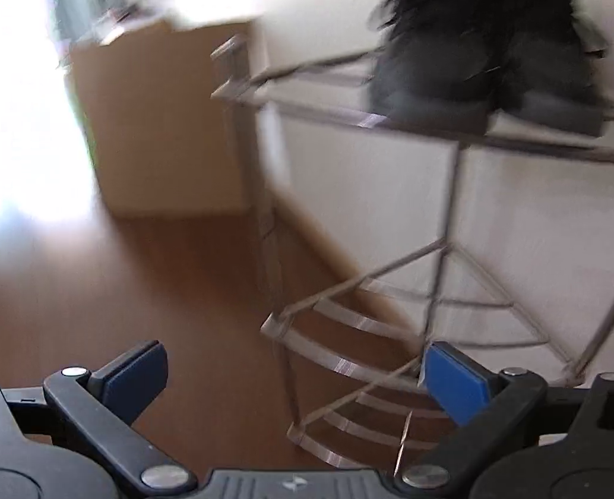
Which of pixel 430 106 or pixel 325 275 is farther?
pixel 325 275

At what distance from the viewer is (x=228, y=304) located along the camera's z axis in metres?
1.308

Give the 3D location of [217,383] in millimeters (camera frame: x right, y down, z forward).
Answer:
(-233, 349, 1102)

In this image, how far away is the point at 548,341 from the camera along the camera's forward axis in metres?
0.642

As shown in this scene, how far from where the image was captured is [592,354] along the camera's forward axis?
522 mm

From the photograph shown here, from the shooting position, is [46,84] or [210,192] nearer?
[210,192]

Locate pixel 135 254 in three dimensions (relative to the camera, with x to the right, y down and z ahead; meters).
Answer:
(-0.610, 0.018, 1.498)

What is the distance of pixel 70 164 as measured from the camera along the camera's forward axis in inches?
81.27

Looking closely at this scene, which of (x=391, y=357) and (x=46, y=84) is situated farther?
(x=46, y=84)

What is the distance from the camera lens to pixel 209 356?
1165 millimetres

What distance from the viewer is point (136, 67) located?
4.408 ft

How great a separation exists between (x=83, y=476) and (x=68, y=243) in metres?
1.773

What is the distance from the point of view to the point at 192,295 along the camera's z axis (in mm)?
1340

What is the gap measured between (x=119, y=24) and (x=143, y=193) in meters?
1.313

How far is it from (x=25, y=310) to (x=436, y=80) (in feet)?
5.003

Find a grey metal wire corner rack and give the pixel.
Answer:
(446, 135)

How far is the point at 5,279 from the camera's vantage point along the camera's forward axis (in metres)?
1.439

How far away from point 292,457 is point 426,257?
54.2 cm
